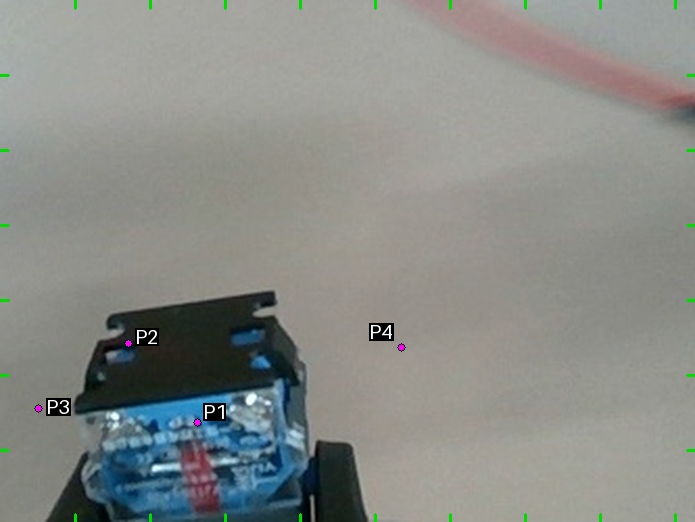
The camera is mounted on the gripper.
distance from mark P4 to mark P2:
12.8 cm
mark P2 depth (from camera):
14.4 cm
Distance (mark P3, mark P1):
16.0 cm
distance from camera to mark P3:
26.6 cm
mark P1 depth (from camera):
12.9 cm
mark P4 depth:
25.9 cm
